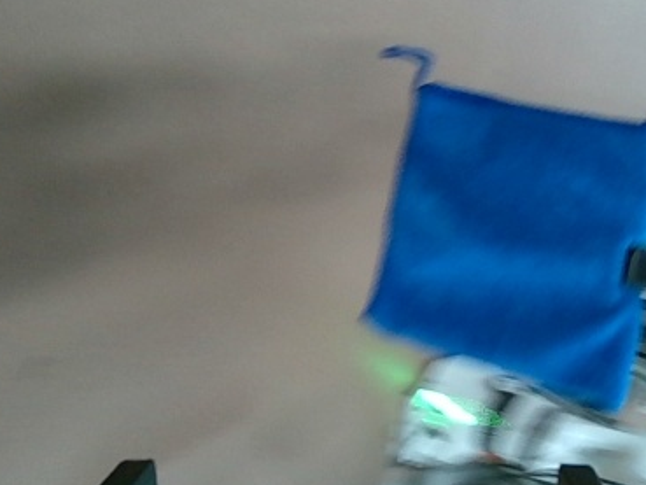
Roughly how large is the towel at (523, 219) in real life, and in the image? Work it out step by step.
True span ≈ 15.8 cm
Opposite edges: (493, 365), (547, 110)
Apparent span = sqrt((547 - 493)^2 + (365 - 110)^2) = 261 px
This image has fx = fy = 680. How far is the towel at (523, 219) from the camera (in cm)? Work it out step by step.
Depth = focal length * true span / apparent span = 680 * 15.8 / 261 = 41.2 cm
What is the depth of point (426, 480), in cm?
125.6
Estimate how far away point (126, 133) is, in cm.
51.9
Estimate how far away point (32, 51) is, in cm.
44.1
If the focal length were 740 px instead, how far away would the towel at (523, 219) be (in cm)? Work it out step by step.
Depth = focal length * true span / apparent span = 740 * 15.8 / 261 = 44.8 cm
